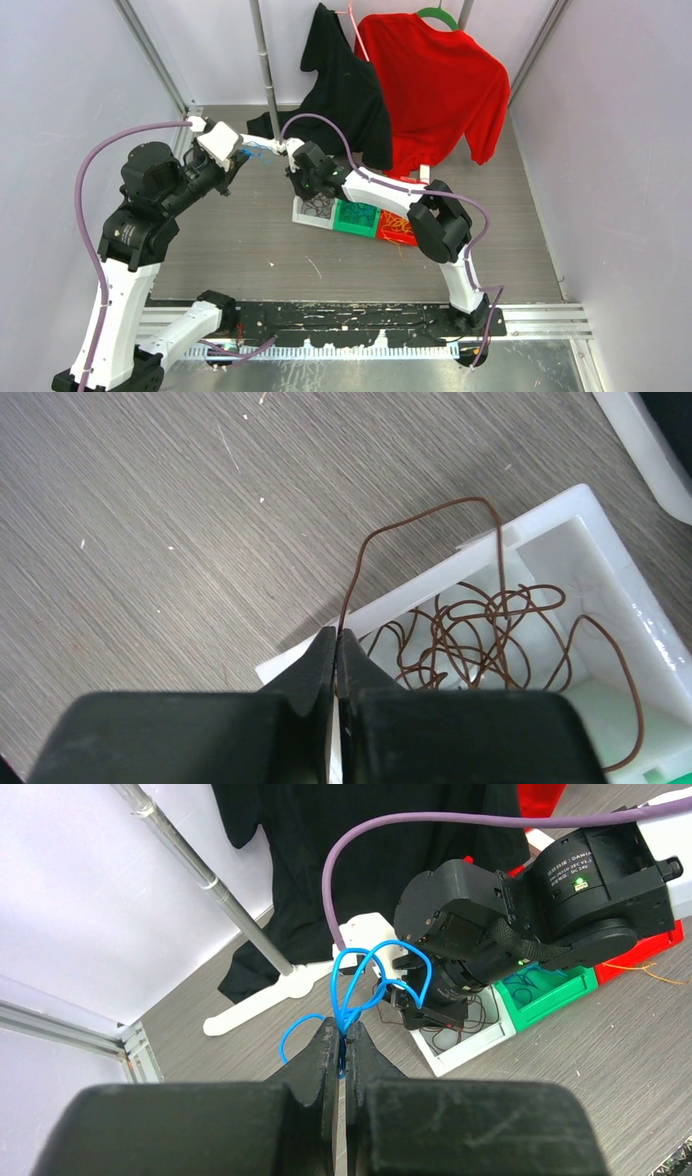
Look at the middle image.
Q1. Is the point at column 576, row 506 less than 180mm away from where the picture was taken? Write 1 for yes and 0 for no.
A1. 1

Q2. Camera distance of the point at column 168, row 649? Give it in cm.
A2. ~24.9cm

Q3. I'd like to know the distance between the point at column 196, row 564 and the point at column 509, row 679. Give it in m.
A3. ~0.215m

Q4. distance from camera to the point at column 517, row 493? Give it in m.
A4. ~0.212m

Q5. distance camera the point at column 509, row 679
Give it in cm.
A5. ~21.0cm

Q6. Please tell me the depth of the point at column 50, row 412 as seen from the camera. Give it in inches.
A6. ~9.8in

